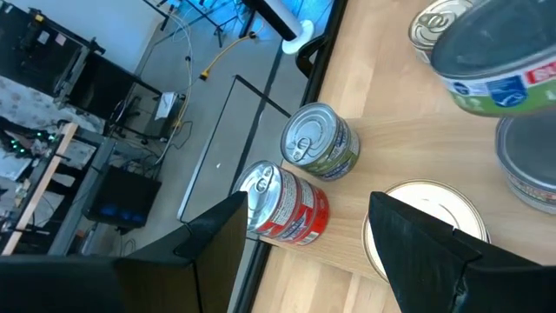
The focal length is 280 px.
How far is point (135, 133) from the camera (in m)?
3.043
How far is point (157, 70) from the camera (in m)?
4.010
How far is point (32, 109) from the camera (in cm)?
348.9
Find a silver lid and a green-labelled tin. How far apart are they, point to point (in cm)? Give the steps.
Silver lid: pixel (311, 126), depth ≈ 35.3 cm
Green-labelled tin: pixel (319, 144), depth ≈ 33.3 cm
Difference in the image plane ≈ 2.5 cm
Depth difference = 35.3 - 33.3 = 2.0 cm
Straight-line distance = √(difference in the image plane² + depth difference²) = √(2.5² + 2.0²) = 3.2 cm
